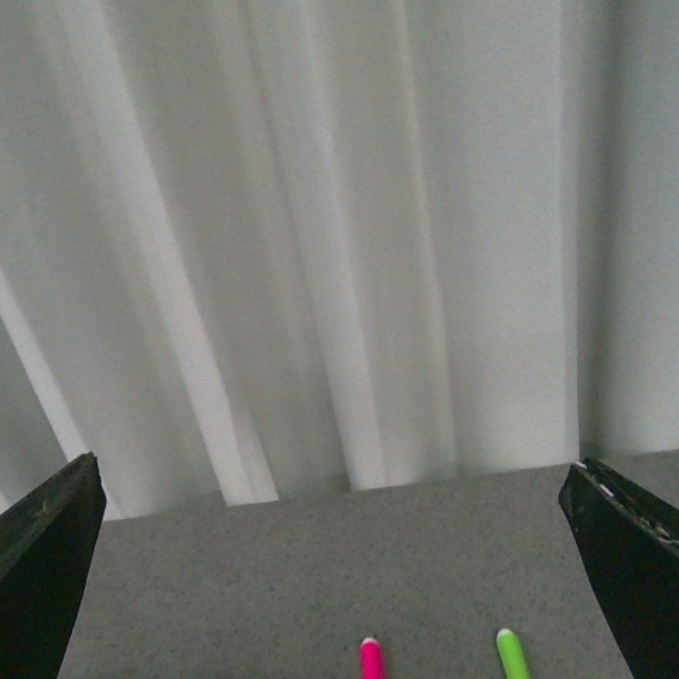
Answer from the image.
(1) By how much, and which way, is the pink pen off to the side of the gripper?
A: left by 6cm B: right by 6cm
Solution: B
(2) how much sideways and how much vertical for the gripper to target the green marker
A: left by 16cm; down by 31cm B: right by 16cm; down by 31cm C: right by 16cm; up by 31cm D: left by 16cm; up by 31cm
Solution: B
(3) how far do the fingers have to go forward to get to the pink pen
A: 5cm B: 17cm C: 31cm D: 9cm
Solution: B
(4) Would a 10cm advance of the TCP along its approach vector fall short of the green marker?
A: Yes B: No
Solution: A
